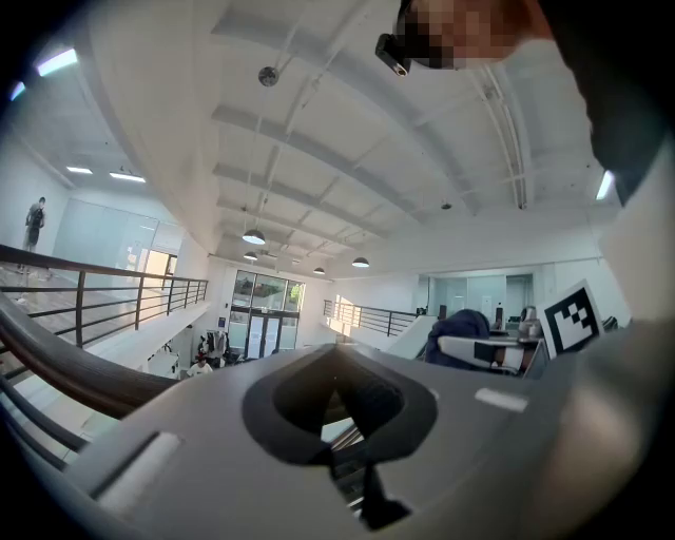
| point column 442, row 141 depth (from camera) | 1.80 meters |
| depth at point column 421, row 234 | 4.23 meters |
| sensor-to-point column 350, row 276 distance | 6.33 meters |
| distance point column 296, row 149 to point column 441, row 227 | 3.90 meters |
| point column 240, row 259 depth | 6.27 meters |
